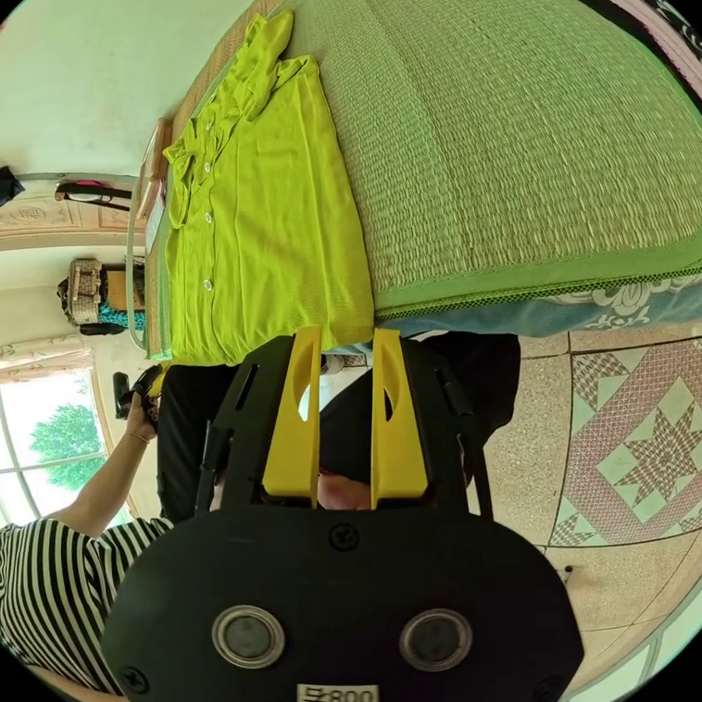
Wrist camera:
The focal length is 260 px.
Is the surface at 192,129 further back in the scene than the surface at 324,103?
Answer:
Yes.
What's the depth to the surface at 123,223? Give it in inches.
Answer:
67.1
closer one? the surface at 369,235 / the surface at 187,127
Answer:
surface at 369,235
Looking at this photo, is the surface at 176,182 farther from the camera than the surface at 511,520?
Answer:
No.
